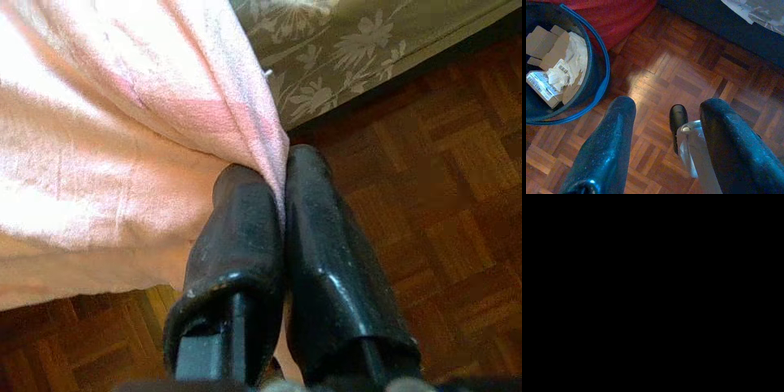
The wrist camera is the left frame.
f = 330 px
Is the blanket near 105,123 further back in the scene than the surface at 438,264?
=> Nope.
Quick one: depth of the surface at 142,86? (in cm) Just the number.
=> 8.1
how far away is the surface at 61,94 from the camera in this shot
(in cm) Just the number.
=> 10.8
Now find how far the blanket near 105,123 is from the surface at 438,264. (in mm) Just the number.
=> 772
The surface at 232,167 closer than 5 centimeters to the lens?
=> Nope.
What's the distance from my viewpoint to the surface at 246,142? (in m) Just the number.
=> 0.074
